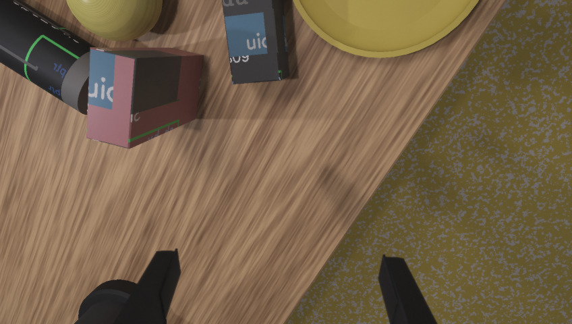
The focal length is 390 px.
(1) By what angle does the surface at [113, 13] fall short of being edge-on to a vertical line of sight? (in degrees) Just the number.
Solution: 53
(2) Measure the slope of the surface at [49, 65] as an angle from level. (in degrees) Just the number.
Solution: 9
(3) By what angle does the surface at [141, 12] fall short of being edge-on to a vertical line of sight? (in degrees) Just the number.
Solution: 26
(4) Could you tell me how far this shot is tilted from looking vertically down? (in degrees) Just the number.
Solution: 19
